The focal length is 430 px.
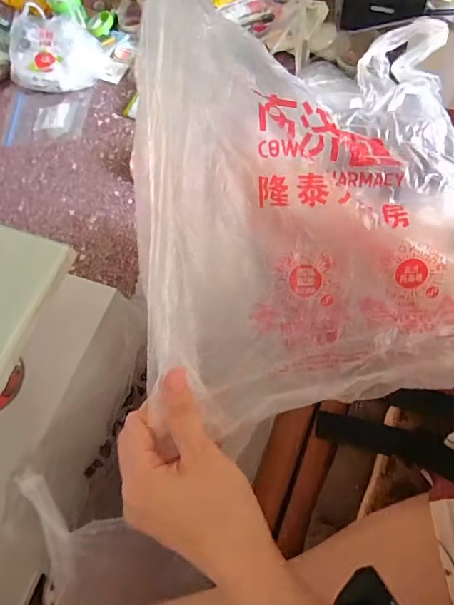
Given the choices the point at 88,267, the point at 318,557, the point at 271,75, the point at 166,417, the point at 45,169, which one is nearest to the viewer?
the point at 166,417

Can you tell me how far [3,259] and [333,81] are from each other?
3.194 feet

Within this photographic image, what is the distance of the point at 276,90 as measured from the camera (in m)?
0.34

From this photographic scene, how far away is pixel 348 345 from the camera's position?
32.0 centimetres

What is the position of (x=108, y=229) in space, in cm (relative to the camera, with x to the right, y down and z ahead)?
(-28.4, -18.5, 107.6)

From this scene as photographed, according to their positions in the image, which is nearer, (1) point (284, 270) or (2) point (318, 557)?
(1) point (284, 270)

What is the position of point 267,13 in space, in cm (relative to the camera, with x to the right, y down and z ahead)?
(12.2, -89.7, 121.7)

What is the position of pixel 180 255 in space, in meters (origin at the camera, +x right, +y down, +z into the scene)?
(-0.033, -0.037, 0.325)

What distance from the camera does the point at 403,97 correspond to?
36.9cm

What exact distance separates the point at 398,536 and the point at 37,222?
3.401 ft

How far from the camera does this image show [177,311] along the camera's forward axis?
325 millimetres

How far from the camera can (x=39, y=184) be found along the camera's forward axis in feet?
3.89

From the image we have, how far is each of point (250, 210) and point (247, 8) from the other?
46.91 inches

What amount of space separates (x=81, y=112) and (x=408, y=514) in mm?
1246

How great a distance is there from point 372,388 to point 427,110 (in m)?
0.26

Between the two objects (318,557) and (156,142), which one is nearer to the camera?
(156,142)

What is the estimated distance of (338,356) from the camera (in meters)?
0.31

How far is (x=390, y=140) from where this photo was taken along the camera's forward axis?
364 millimetres

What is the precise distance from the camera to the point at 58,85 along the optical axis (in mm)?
1224

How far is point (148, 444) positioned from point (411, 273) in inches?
8.95

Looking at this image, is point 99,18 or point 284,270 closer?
point 284,270

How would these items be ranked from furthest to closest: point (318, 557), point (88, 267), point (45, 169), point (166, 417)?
1. point (45, 169)
2. point (88, 267)
3. point (318, 557)
4. point (166, 417)

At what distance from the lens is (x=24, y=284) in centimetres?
48.5
